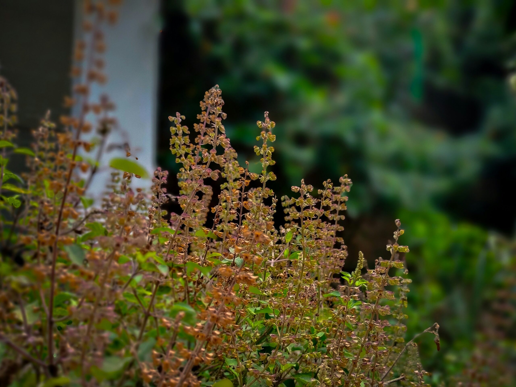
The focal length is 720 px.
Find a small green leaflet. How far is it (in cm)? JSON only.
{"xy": [128, 166], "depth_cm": 54.8}
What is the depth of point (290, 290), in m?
0.761
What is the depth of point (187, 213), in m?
0.728
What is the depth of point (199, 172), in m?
0.732
